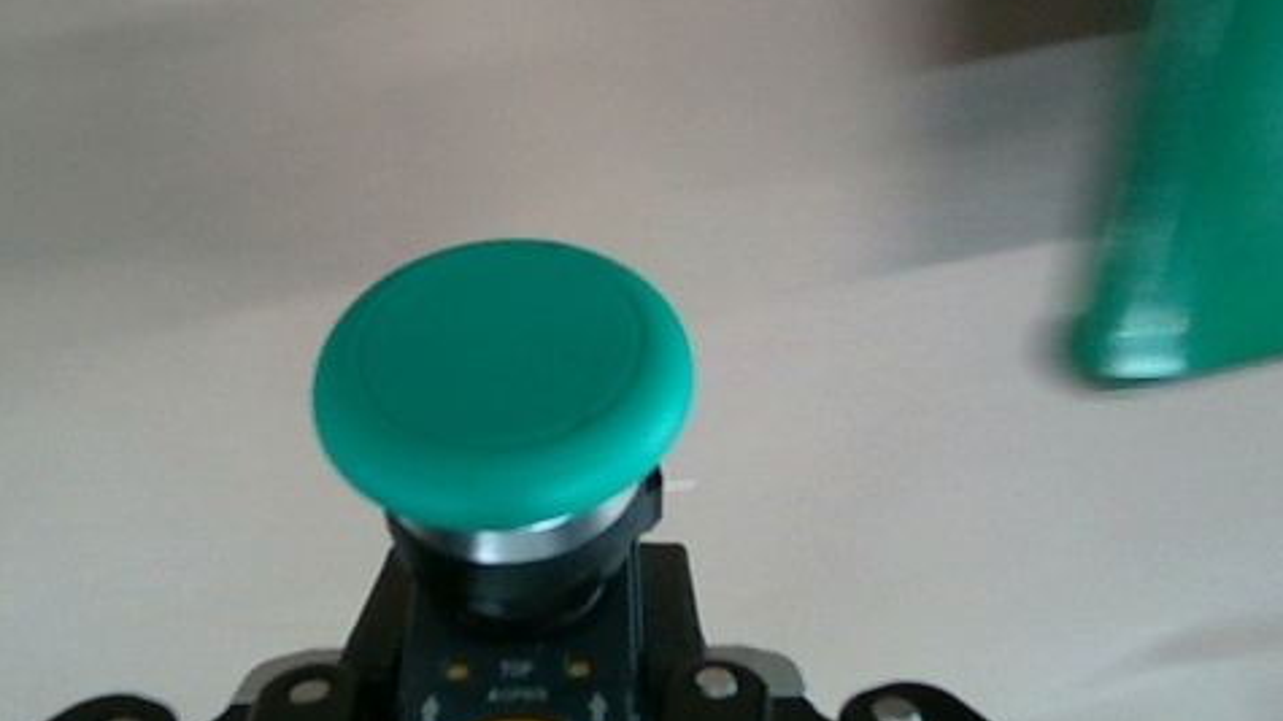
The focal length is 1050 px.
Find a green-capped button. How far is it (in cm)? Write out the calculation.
Location: (503, 384)
Edges: (317, 421), (687, 347)
Span in the image = √((687 − 317)² + (421 − 347)²) = 377 px
Physical span ≈ 4.0 cm
Depth = focal length × physical span ÷ span in the image = 1050 × 4.0 ÷ 377 = 11.1 cm
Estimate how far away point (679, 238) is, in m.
0.283
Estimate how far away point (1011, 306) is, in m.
0.328
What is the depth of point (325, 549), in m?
0.344
